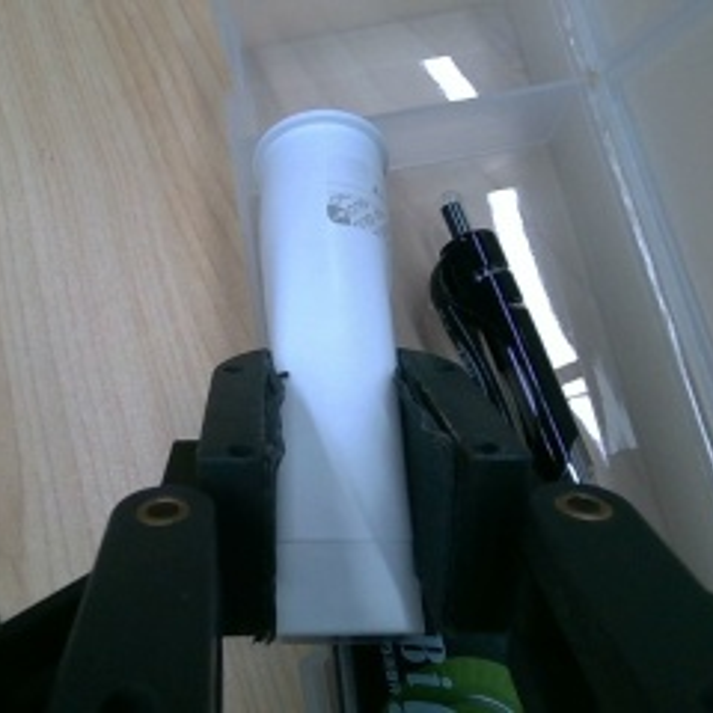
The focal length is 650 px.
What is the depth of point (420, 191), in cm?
14.3
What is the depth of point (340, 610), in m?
0.07
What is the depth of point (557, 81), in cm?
14.7
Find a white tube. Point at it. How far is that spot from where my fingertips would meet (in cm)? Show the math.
Where the fingertips would meet: pixel (329, 393), depth ≈ 11.2 cm
White tube: pixel (346, 595), depth ≈ 7.4 cm
Forward = object depth − fingertip depth = 7.4 − 11.2 = -3.8 cm
Right of the fingertips ≈ -0.1 cm
Down from the fingertips ≈ 2.1 cm
Total distance = √(forward² + right² + down²) = √((-3.8)² + (-0.1)² + 2.1²) = 4.3 cm
